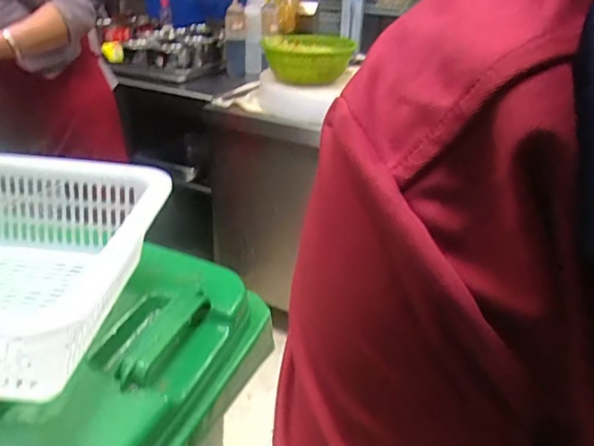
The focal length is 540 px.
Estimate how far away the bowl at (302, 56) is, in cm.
160.8
